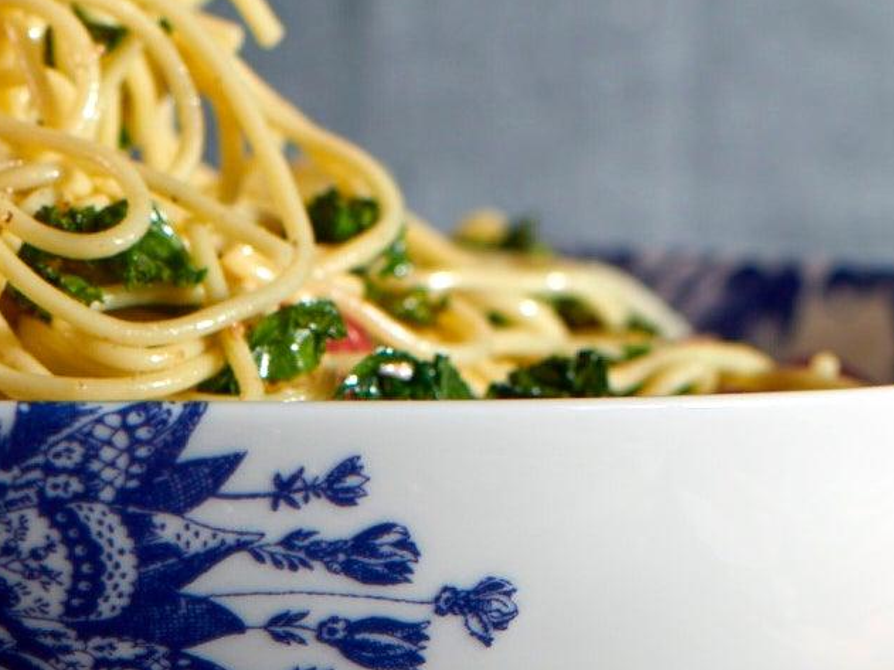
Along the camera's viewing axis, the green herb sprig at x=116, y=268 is 26.1 in out.
